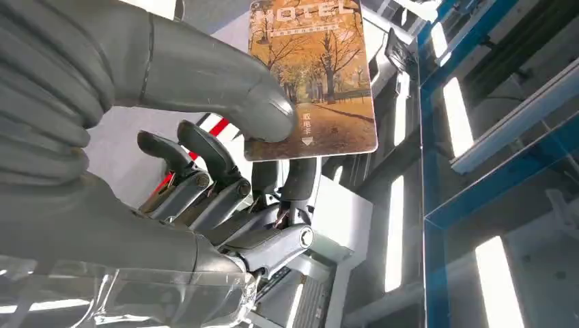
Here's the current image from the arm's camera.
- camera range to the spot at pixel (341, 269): 388 centimeters.
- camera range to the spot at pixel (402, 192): 349 centimeters.
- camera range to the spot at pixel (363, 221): 415 centimeters.
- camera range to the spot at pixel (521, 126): 222 centimeters.
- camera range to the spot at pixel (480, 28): 388 centimeters.
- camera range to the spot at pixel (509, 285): 162 centimeters.
